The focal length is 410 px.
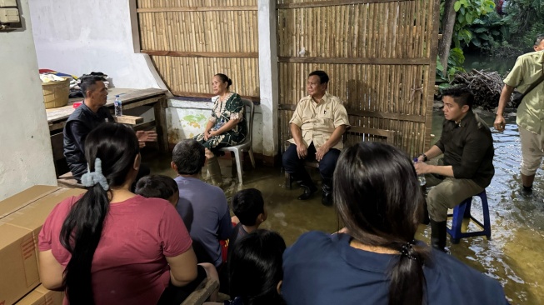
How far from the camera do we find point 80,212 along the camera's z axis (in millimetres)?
1551

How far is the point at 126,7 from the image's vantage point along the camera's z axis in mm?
5500

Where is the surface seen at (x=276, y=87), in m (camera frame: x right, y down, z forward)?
(0.05, -0.79, 4.98)

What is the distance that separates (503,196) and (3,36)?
4.42 metres

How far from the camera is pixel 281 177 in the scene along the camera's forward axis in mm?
4934

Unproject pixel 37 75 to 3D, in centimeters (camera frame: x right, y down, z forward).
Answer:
(-148, -49, 260)

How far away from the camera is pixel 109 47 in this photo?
5820 millimetres

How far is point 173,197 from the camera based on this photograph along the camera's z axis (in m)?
2.28

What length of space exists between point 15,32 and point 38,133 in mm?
626

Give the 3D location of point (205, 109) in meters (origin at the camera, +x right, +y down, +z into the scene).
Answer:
(-0.87, -0.56, 5.38)

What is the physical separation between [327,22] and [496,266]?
2903 mm

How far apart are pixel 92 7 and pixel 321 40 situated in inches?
130

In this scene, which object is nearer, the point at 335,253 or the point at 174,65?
the point at 335,253

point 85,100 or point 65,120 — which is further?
point 65,120

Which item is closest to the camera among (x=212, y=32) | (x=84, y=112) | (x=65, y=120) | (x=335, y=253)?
(x=335, y=253)

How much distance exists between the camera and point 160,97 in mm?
5605

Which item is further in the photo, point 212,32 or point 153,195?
point 212,32

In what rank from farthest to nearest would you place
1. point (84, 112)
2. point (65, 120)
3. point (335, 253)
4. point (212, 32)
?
1. point (212, 32)
2. point (65, 120)
3. point (84, 112)
4. point (335, 253)

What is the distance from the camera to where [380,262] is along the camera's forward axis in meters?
1.07

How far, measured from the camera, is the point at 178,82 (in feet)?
18.6

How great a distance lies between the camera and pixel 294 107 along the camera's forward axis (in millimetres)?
4977

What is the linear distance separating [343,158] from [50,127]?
3.79 metres

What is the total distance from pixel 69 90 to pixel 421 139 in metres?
4.21
